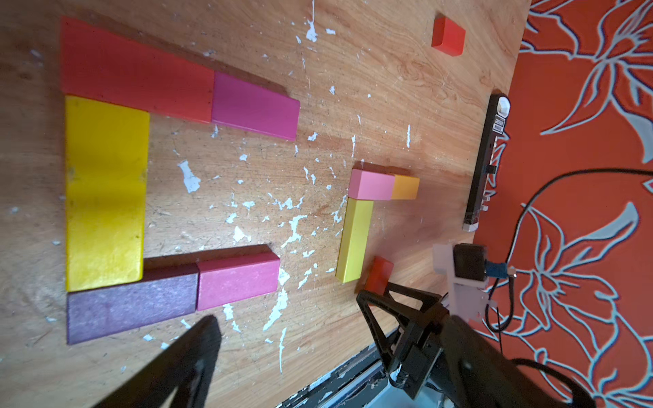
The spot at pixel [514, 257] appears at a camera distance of 58.5 centimeters.
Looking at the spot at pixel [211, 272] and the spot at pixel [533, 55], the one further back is the spot at pixel [533, 55].
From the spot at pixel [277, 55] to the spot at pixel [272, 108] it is 4.2 centimeters.
